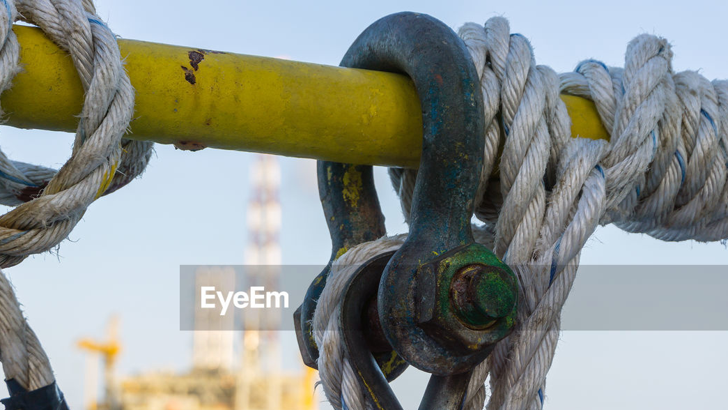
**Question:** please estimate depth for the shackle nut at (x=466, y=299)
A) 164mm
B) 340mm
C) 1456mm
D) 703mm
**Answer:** D)

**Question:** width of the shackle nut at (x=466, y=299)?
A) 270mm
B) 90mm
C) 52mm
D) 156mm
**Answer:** C)

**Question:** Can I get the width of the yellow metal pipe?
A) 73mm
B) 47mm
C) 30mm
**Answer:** B)

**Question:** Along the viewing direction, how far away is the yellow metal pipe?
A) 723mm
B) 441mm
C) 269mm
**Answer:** A)

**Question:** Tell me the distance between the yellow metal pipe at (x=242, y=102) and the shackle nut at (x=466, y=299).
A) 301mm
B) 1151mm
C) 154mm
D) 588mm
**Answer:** C)

